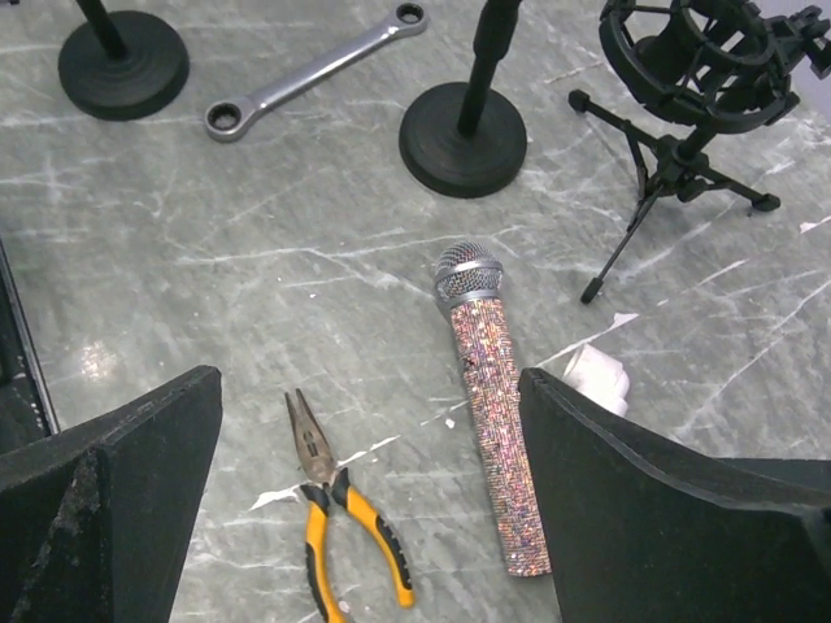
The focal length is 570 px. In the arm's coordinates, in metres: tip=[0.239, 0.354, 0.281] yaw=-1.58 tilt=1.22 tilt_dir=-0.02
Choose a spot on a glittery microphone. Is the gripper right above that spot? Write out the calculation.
Glittery microphone: pixel (469, 266)
Spot straight below the gripper: (368, 465)
Gap right in the picture ≈ 0.069 m
Gap up in the picture ≈ 0.133 m
Picture right, in the arm's axes = (cos(yaw), sin(yaw)) = (cos(-1.58), sin(-1.58)) = (-0.009, -1.000)
Picture up, in the arm's axes = (-sin(yaw), cos(yaw)) = (1.000, -0.009)
Move = gap right × picture right + gap up × picture up = 0.069 × (-0.009, -1.000) + 0.133 × (1.000, -0.009) = (0.132, -0.070) m
Goal = tip + move = (0.239, 0.354) + (0.132, -0.070) = (0.371, 0.284) m
Length of the move = √(0.132² + (-0.070)²) = 0.149 m
Lined up (within 0.02 m)? 0.149 ≥ 0.02, so no
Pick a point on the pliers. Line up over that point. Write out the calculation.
Pliers: pixel (327, 486)
Spot straight below the gripper: (368, 465)
Gap right in the picture ≈ -0.029 m
Gap up in the picture ≈ -0.015 m
Picture right, in the arm's axes = (cos(yaw), sin(yaw)) = (cos(-1.58), sin(-1.58)) = (-0.009, -1.000)
Picture up, in the arm's axes = (-sin(yaw), cos(yaw)) = (1.000, -0.009)
Move = gap right × picture right + gap up × picture up = -0.029 × (-0.009, -1.000) + (-0.015) × (1.000, -0.009) = (-0.015, 0.029) m
Goal = tip + move = (0.239, 0.354) + (-0.015, 0.029) = (0.224, 0.383) m
Length of the move = √((-0.015)² + 0.029²) = 0.033 m
Lined up before the move (within 0.02 m)? 0.033 ≥ 0.02, so no
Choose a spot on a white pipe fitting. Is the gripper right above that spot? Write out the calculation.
White pipe fitting: pixel (595, 375)
Spot straight below the gripper: (368, 465)
Gap right in the picture ≈ 0.158 m
Gap up in the picture ≈ 0.059 m
Picture right, in the arm's axes = (cos(yaw), sin(yaw)) = (cos(-1.58), sin(-1.58)) = (-0.009, -1.000)
Picture up, in the arm's axes = (-sin(yaw), cos(yaw)) = (1.000, -0.009)
Move = gap right × picture right + gap up × picture up = 0.158 × (-0.009, -1.000) + 0.059 × (1.000, -0.009) = (0.058, -0.159) m
Goal = tip + move = (0.239, 0.354) + (0.058, -0.159) = (0.297, 0.195) m
Length of the move = √(0.058² + (-0.159)²) = 0.169 m
Lined up (within 0.02 m)? 0.169 ≥ 0.02, so no
